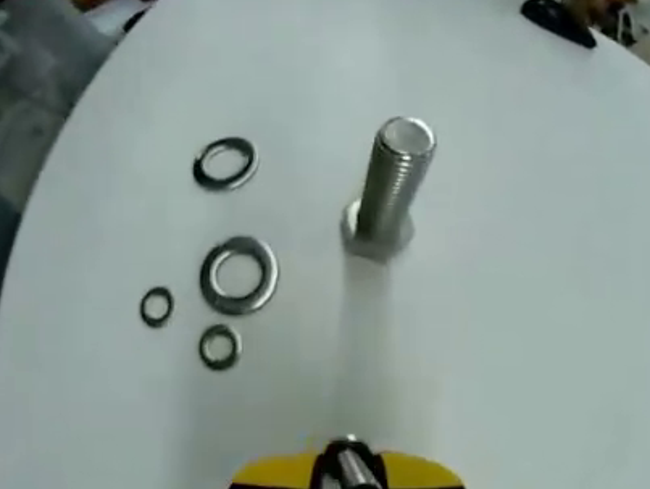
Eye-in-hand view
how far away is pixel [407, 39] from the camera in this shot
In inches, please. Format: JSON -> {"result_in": 9.1}
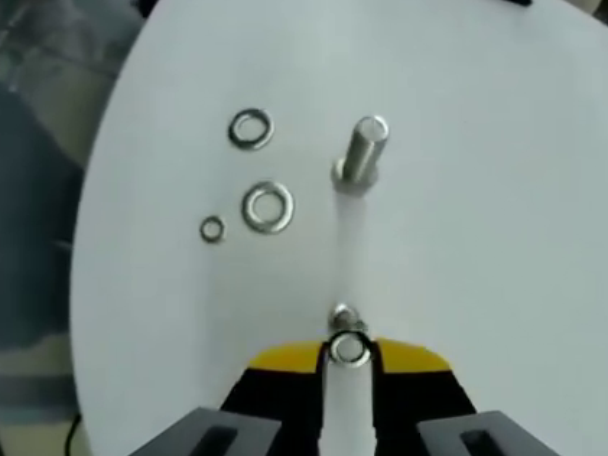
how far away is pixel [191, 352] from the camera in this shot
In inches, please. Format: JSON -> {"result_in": 7.4}
